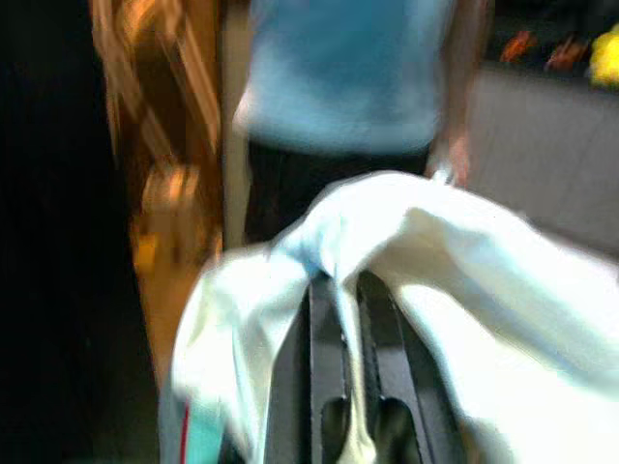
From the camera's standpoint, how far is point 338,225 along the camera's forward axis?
9.9 cm

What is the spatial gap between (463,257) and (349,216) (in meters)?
0.028

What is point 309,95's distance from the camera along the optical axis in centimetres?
64.7

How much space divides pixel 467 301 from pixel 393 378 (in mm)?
33

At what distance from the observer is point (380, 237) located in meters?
0.089

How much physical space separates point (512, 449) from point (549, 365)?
0.024 meters

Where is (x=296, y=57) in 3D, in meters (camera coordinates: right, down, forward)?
(-0.020, -0.271, 0.620)

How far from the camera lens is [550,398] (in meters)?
0.079

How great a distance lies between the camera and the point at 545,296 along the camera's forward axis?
82 mm

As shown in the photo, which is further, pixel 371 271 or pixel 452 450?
pixel 371 271

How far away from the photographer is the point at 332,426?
69mm

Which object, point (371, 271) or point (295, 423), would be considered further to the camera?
point (371, 271)

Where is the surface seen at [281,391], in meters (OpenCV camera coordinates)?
(-0.005, 0.030, 0.073)

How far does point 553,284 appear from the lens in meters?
0.082

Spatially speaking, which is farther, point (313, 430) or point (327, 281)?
point (327, 281)

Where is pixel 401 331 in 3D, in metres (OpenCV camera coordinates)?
(0.019, 0.021, 0.080)

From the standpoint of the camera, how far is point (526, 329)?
86 mm

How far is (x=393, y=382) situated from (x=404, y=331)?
0.043ft

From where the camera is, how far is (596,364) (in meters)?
0.079
